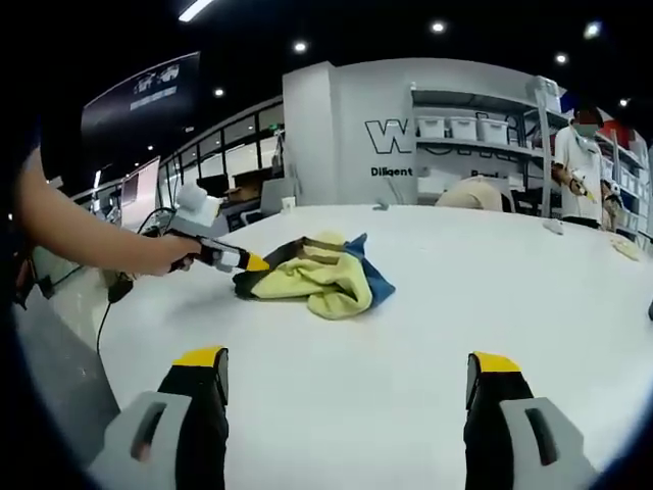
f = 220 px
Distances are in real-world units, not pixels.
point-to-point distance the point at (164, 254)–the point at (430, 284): 0.412 metres.
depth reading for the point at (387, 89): 2.070 metres.
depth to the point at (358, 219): 0.791 metres.
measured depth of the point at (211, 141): 3.541 metres.
